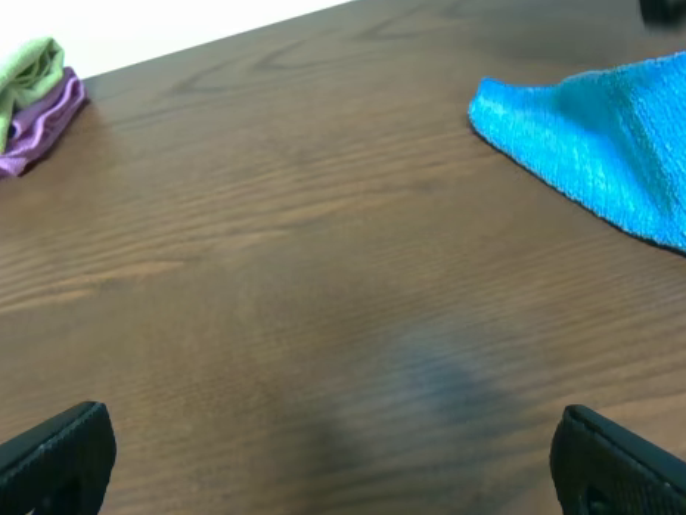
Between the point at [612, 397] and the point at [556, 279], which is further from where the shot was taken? point at [556, 279]
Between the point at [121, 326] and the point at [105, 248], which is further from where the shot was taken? point at [105, 248]
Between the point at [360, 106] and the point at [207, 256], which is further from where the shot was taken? point at [360, 106]
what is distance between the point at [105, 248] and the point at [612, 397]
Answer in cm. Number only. 32.2
